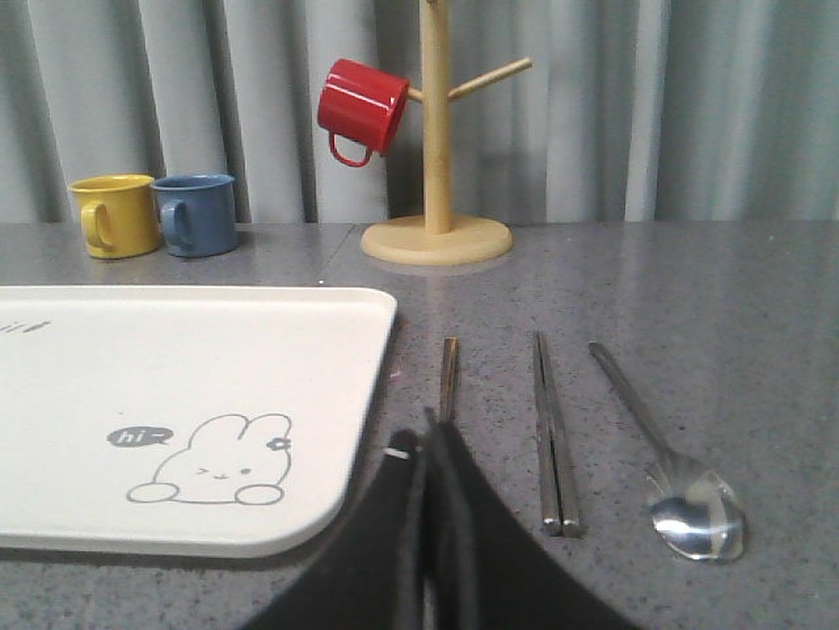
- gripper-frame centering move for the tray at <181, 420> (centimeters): left by 12.4, then down by 10.4
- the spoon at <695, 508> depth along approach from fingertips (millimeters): 119
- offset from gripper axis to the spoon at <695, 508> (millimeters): right by 109, then down by 100
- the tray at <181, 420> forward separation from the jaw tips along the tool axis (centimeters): 19.1
